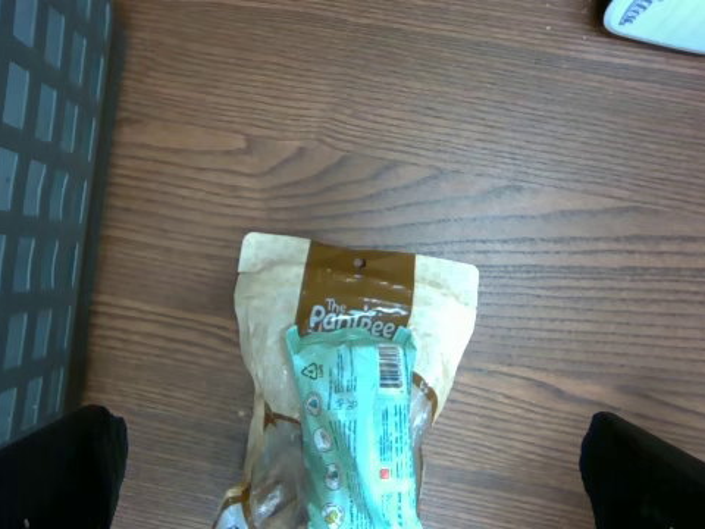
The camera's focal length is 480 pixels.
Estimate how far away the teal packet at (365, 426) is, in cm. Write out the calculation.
Physical size ≈ 6.0 cm
Endpoints: (302, 428), (409, 425)
Apparent size = √((409 - 302)² + (428 - 425)²) = 107 px
Depth = focal length × physical size / apparent size = 480 × 6.0 / 107 = 26.9 cm
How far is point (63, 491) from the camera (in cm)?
8.0
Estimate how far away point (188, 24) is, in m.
0.321
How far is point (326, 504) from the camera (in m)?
0.240
